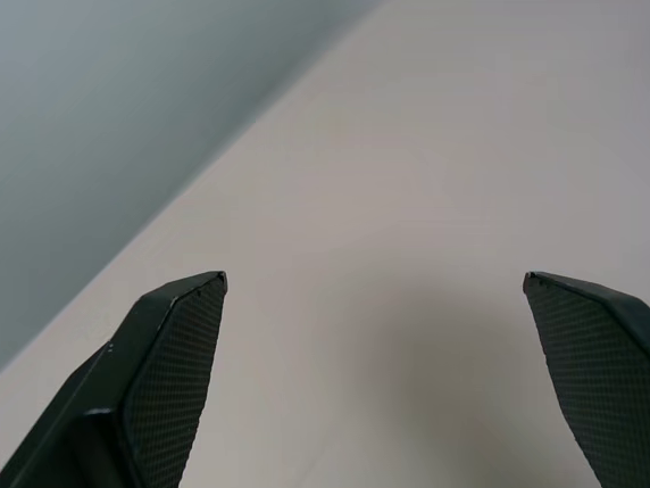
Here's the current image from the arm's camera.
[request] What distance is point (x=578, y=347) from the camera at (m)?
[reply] From the lens, point (x=578, y=347) is about 0.08 m away.
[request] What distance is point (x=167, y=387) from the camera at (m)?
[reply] From the lens, point (x=167, y=387) is about 0.07 m away.
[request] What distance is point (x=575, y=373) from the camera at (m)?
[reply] From the lens, point (x=575, y=373) is about 0.08 m away.
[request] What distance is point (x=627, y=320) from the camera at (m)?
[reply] From the lens, point (x=627, y=320) is about 0.07 m away.
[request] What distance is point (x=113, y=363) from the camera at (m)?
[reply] From the lens, point (x=113, y=363) is about 0.06 m away.
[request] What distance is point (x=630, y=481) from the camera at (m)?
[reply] From the lens, point (x=630, y=481) is about 0.07 m away.
